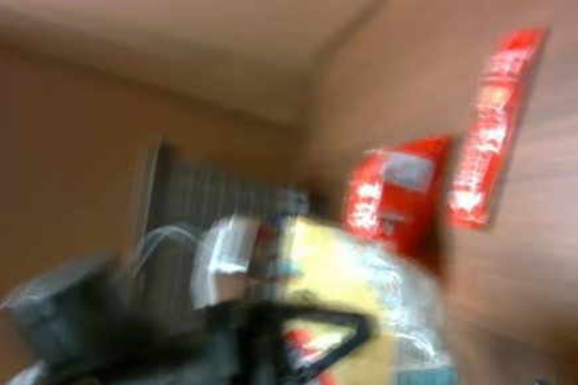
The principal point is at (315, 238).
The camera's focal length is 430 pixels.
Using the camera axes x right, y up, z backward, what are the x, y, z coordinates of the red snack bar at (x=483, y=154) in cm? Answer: (13.5, 6.8, -34.5)
